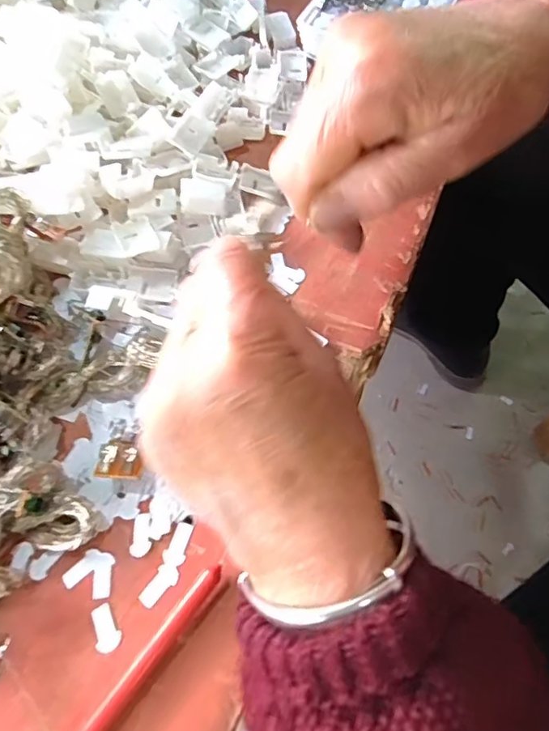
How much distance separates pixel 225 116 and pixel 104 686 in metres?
0.306

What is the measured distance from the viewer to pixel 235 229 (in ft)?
0.989

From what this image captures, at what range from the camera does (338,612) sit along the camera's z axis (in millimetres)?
177

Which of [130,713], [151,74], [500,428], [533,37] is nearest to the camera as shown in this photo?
[533,37]

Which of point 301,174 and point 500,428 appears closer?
point 301,174

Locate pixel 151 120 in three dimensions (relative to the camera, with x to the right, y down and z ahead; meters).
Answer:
(-0.076, -0.154, 0.318)

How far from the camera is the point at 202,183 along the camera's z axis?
307 millimetres

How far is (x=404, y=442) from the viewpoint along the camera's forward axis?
2.634 feet

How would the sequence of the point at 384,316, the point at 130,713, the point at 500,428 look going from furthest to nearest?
1. the point at 500,428
2. the point at 384,316
3. the point at 130,713

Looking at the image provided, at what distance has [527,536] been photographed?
745mm

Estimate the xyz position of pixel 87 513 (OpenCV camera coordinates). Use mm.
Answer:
(-82, 63, 268)

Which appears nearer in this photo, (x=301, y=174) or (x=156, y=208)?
(x=301, y=174)

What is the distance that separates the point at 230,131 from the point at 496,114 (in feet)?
0.699

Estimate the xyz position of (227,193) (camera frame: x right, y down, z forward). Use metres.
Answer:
(-0.028, -0.107, 0.315)

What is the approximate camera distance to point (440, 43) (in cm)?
15.1

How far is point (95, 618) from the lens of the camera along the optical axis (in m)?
0.260

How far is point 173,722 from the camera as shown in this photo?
0.244 m

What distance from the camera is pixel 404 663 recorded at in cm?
17.2

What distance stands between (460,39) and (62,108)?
0.254 m

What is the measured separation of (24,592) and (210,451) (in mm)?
148

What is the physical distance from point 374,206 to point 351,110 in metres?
0.033

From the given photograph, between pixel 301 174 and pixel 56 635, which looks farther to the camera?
pixel 56 635
